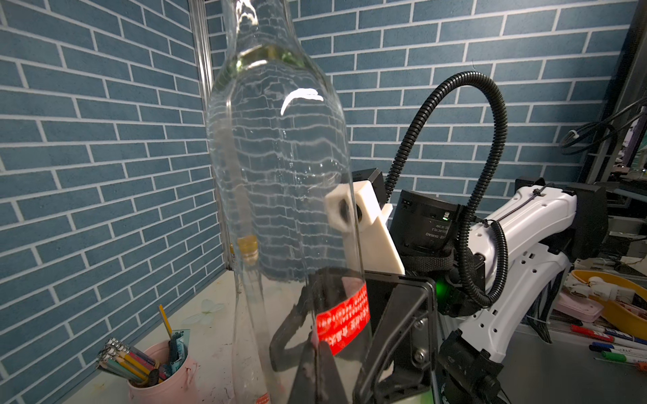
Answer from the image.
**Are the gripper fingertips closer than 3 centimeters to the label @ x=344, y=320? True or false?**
True

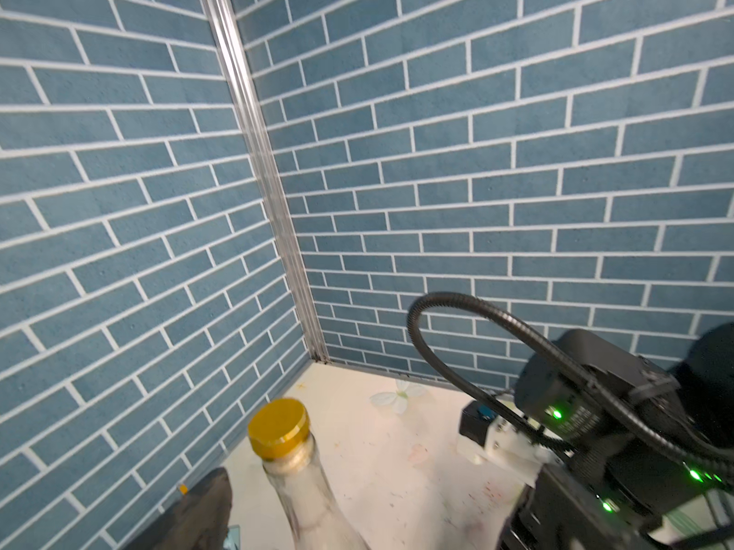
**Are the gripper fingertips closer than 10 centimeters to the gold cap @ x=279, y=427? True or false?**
True

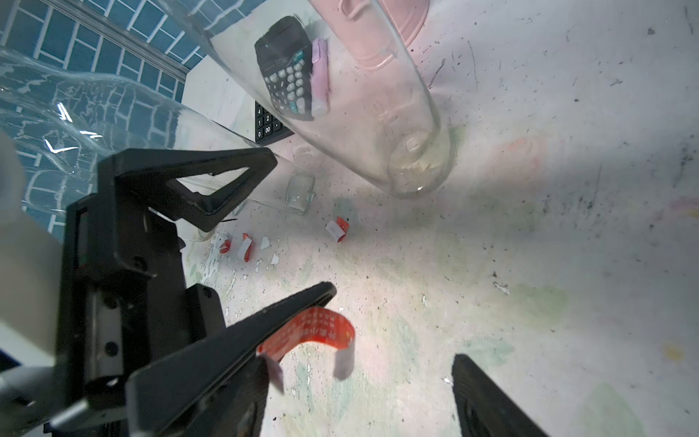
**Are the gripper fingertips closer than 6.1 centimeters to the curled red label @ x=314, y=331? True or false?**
True

